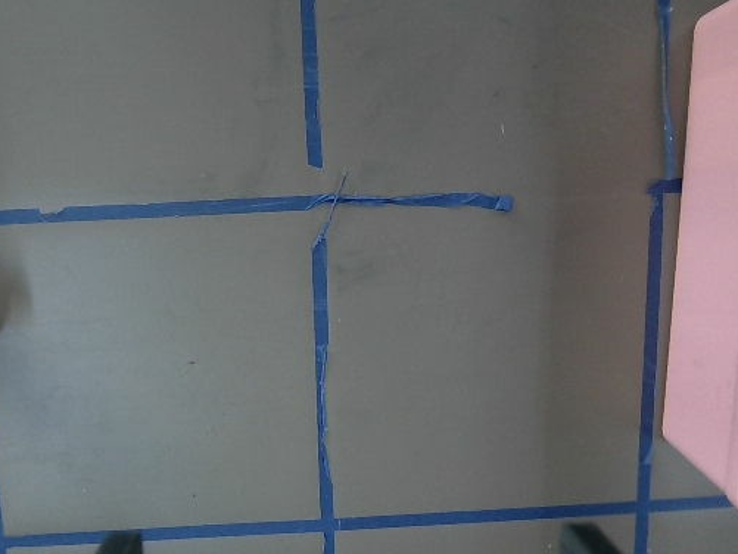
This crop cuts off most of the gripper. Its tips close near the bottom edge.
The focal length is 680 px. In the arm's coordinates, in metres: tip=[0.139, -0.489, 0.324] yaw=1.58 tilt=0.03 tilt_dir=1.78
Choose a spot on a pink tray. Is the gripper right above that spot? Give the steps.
Pink tray: at (713, 416)
Spot straight below the gripper: (303, 334)
Gap right in the picture ≈ 0.257 m
Gap up in the picture ≈ -0.049 m
Picture right, in the arm's axes = (cos(yaw), sin(yaw)) = (cos(1.58), sin(1.58)) = (-0.009, 1.000)
Picture up, in the arm's axes = (-sin(yaw), cos(yaw)) = (-1.000, -0.009)
Move = gap right × picture right + gap up × picture up = 0.257 × (-0.009, 1.000) + (-0.049) × (-1.000, -0.009) = (0.047, 0.257) m
Target = tip + move = (0.139, -0.489) + (0.047, 0.257) = (0.186, -0.232) m
Distance to move = √(0.047² + 0.257²) = 0.261 m
Lined up (within 0.02 m)? 0.261 ≥ 0.02, so no
